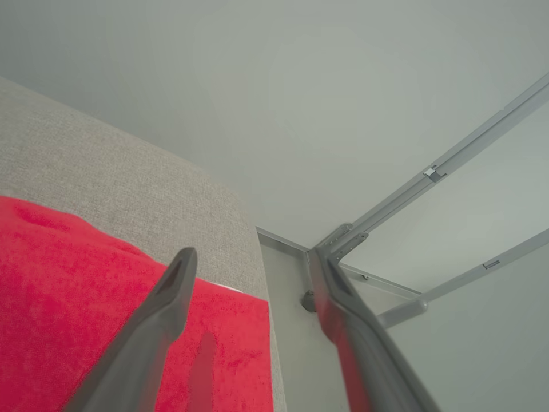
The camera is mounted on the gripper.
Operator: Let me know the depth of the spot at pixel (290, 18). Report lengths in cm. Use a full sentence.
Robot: From the lens, the spot at pixel (290, 18) is about 50.0 centimeters away.
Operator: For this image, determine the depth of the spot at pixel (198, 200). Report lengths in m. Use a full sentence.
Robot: In camera coordinates, the spot at pixel (198, 200) has a depth of 0.311 meters.
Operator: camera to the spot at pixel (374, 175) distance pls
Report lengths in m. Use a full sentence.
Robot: The distance between the lens and the spot at pixel (374, 175) is 0.765 meters.
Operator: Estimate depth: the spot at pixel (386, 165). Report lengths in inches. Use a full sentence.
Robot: In camera coordinates, the spot at pixel (386, 165) has a depth of 29.3 inches.
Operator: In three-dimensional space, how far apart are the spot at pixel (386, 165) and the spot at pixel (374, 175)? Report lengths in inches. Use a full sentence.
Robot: distance from the spot at pixel (386, 165) to the spot at pixel (374, 175) is roughly 1.5 inches
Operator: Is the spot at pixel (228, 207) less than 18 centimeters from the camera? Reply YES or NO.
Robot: NO
